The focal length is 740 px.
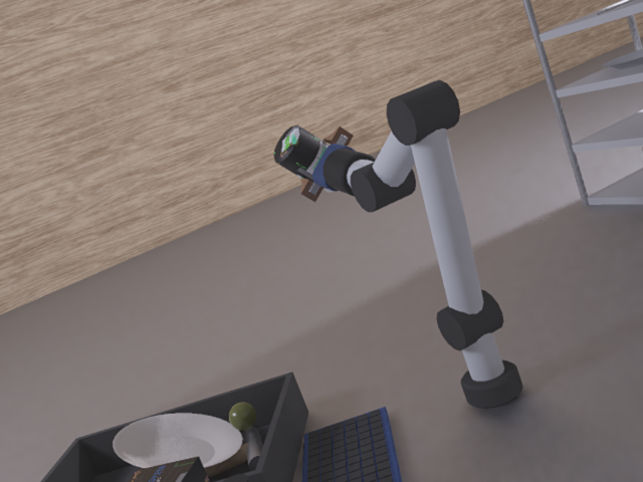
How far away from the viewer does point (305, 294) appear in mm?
1908

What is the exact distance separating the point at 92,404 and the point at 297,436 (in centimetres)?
74.3

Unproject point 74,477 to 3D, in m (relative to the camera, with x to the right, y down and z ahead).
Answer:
(-0.403, 0.387, 1.211)

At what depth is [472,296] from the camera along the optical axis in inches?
38.81

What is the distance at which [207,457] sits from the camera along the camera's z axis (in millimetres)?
1100

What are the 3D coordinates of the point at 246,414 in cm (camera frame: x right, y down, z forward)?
(-11.5, 26.5, 113.4)

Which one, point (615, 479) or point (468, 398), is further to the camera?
point (468, 398)

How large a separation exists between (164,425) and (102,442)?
0.153 meters

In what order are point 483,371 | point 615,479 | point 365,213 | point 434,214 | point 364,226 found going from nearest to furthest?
point 615,479, point 434,214, point 483,371, point 364,226, point 365,213

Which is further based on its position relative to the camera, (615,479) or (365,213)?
(365,213)

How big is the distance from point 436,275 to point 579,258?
33.3 centimetres

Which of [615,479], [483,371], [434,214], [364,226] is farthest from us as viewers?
[364,226]

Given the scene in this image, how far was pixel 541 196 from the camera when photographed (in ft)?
6.575

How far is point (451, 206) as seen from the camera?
3.077 ft

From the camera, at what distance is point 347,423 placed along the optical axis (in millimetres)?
1088

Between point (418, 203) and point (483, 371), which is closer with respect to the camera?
point (483, 371)

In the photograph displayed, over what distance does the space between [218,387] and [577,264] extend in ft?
2.432

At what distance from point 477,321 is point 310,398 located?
0.390 metres

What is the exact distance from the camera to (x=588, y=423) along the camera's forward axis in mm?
896

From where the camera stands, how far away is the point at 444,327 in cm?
102.4

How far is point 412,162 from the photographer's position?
0.957 meters

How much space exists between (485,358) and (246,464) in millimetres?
391

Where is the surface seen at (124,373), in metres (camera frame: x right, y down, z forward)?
(-0.485, 0.325, 1.821)
